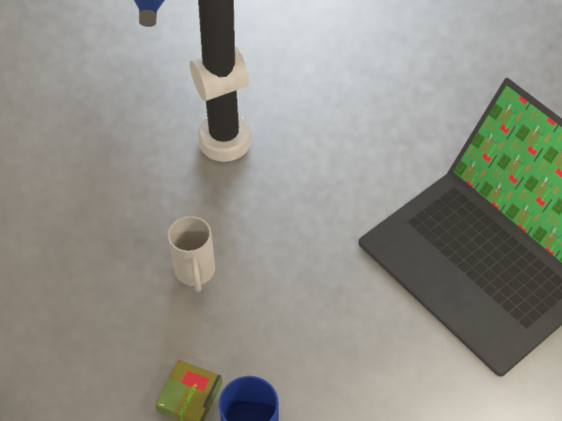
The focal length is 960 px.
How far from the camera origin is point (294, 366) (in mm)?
1465

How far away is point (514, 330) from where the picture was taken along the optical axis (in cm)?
148.5

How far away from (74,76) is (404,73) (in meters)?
0.621

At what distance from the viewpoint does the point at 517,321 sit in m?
1.495

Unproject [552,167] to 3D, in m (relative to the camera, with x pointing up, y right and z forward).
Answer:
(0.069, 0.433, 1.528)

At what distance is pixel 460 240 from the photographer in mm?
1579

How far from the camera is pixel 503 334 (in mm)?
1481

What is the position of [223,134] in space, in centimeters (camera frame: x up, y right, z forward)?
(13.1, -9.9, 165.6)

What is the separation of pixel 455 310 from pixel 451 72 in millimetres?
519

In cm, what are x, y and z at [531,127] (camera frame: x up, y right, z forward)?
(13.3, 40.2, 154.2)

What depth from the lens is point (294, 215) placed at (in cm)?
162.5

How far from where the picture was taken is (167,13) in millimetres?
1902

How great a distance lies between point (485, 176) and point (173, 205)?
1.739 feet

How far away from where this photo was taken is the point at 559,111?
1754mm

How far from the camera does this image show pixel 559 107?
1758 millimetres
